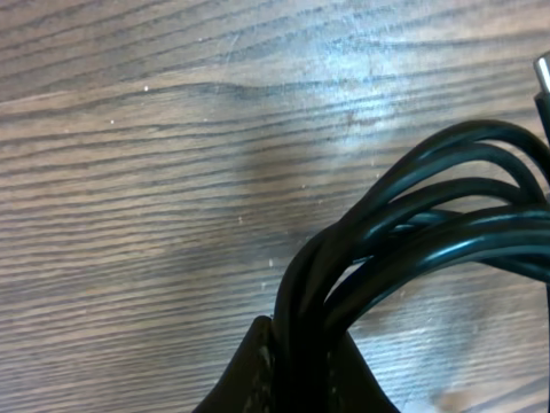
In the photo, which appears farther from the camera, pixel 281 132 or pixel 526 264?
pixel 281 132

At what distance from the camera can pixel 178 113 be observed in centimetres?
15.4

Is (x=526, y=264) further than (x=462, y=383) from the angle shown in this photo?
No

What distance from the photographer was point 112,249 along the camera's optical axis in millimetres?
165

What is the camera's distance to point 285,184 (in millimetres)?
156

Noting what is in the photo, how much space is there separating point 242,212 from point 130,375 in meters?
0.092

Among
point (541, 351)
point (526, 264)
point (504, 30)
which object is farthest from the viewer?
point (541, 351)

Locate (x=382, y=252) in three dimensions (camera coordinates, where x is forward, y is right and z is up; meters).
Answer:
(0.079, 0.023, -0.010)

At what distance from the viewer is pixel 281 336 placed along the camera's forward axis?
81 mm

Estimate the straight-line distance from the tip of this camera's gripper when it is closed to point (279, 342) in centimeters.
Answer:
1.6

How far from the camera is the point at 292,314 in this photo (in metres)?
0.082

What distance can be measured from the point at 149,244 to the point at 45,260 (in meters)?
0.045

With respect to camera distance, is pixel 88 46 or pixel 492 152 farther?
pixel 88 46

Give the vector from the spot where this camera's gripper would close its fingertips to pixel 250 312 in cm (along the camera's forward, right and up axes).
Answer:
(7.1, -1.8, -1.3)

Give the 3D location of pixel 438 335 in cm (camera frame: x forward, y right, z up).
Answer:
(16.3, 7.4, -5.9)

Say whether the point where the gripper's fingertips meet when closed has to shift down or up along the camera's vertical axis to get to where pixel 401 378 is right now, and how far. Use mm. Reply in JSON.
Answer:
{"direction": "down", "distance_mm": 46}

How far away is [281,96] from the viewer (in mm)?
151

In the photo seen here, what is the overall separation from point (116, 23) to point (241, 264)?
0.108 m

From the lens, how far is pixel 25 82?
156 millimetres

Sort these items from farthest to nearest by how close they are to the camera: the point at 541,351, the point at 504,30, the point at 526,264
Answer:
the point at 541,351
the point at 504,30
the point at 526,264

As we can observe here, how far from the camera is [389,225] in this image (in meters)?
0.079

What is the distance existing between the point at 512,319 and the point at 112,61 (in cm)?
20.4

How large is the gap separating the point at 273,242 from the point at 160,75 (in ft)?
0.268

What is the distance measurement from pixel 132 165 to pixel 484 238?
13.5 cm

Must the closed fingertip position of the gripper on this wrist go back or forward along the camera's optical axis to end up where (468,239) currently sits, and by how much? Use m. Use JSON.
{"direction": "back", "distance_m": 0.022}

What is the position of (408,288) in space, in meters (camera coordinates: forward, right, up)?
(0.161, 0.059, -0.036)

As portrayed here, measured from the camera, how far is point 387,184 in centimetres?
8.2
